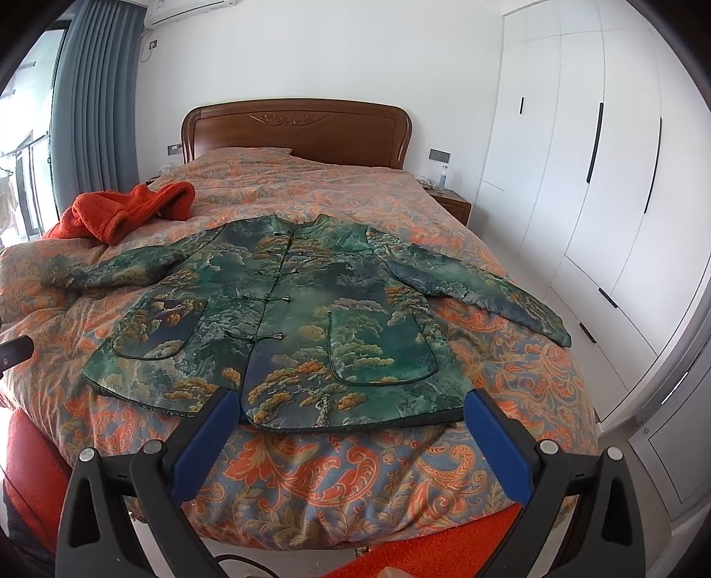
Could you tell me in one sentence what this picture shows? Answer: A green patterned jacket is spread out on a bed with orange and grey floral bedding, with two dark gripper fingers with blue pads in the foreground and white wardrobes along the right side.
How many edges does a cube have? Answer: A cube has twelve edges.
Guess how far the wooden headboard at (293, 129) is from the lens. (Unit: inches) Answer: 66.6
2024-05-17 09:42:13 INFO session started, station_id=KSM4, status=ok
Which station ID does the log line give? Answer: The station ID in the log line is KSM4.
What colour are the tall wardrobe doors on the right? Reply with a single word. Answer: White
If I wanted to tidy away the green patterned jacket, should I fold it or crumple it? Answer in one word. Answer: Fold
